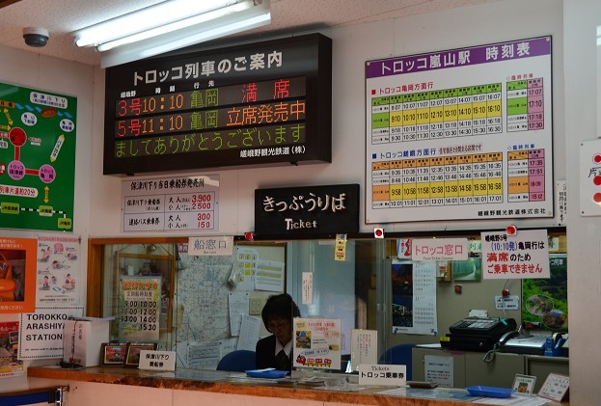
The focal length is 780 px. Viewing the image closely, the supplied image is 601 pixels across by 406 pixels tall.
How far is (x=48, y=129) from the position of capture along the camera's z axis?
4942mm

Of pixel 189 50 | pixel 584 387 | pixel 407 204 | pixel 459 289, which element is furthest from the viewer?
pixel 459 289

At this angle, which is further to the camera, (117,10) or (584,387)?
(117,10)

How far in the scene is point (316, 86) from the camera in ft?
13.5

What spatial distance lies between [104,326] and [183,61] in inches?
67.0

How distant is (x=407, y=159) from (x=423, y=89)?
37 centimetres

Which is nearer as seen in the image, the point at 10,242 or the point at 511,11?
the point at 511,11

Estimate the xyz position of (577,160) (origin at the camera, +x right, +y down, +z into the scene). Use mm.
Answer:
(1199, -184, 3387)

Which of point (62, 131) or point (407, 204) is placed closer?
point (407, 204)

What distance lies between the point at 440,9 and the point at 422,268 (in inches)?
96.0

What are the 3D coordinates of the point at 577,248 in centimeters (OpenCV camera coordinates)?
(119, 19, 335)

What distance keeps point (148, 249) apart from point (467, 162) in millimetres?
2199

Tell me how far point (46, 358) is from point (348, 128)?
2.36 m

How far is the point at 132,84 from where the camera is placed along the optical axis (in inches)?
186

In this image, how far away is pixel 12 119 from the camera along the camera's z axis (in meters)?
4.75

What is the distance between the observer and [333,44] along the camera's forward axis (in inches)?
170

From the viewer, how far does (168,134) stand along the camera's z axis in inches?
179

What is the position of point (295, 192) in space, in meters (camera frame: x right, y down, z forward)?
(-0.03, -0.06, 4.28)

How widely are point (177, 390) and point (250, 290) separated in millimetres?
744

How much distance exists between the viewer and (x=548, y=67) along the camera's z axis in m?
3.65

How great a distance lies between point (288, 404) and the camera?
4088mm

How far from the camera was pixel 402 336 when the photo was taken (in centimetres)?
548

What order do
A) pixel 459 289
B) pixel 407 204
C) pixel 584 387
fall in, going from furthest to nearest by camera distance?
pixel 459 289 > pixel 407 204 > pixel 584 387
